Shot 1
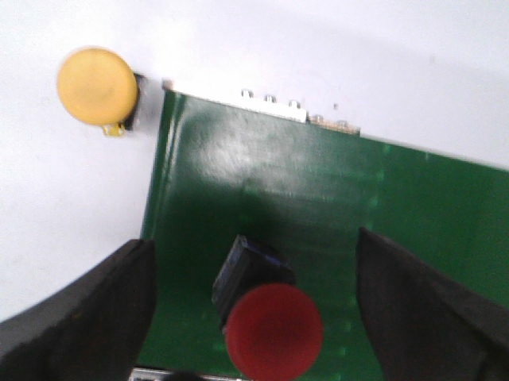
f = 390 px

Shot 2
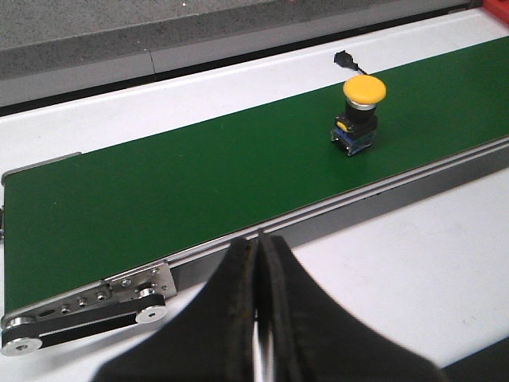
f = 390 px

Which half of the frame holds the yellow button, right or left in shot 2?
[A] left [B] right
B
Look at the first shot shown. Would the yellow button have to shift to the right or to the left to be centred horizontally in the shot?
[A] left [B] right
B
